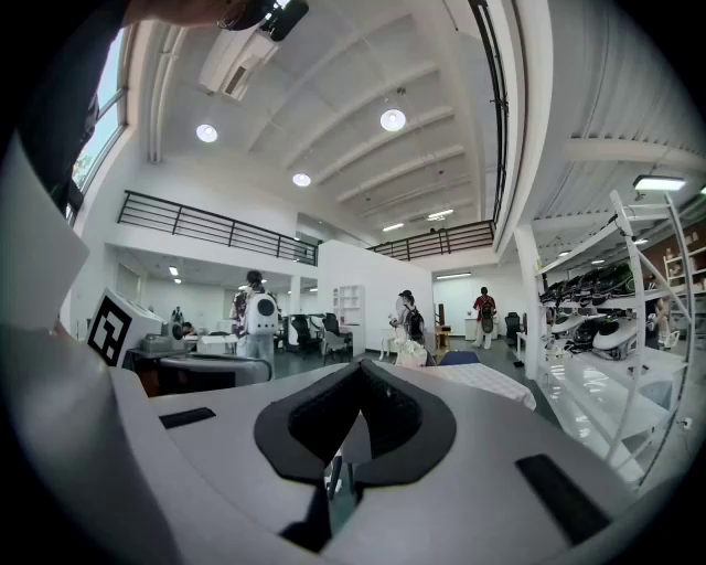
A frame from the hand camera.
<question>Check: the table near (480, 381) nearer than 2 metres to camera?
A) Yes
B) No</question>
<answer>A</answer>
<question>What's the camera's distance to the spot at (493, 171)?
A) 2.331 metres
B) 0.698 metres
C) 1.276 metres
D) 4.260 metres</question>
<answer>D</answer>
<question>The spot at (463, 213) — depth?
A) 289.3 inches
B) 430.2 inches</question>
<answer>A</answer>
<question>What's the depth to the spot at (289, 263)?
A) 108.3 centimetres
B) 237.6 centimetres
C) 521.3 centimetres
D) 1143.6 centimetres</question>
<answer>C</answer>
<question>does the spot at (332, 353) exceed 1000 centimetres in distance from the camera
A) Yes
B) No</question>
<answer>B</answer>
